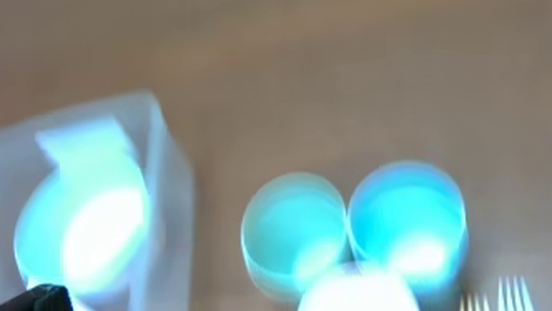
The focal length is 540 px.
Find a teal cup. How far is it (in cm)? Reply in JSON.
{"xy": [295, 235], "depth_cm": 41.7}
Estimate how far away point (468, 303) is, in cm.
38.9
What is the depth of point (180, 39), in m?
0.674
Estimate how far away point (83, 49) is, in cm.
71.3
